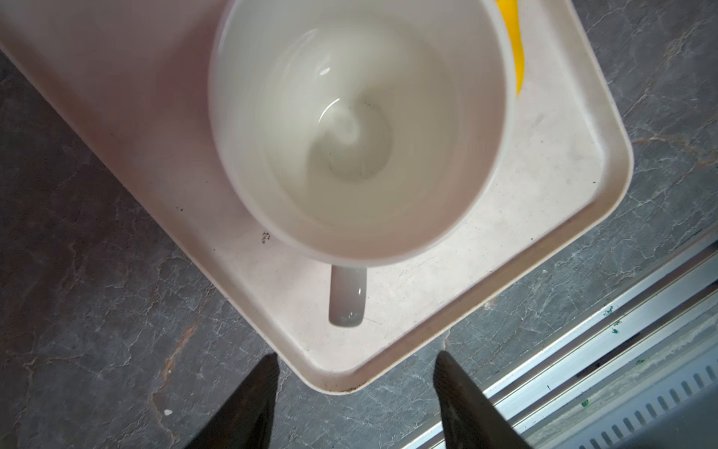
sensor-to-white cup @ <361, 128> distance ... 160 millimetres
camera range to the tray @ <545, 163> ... 173 millimetres
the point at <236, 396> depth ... 73 millimetres
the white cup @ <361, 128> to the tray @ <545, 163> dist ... 128 millimetres
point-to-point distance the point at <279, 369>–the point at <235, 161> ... 187 millimetres
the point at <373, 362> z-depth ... 201 millimetres
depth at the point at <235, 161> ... 71 millimetres
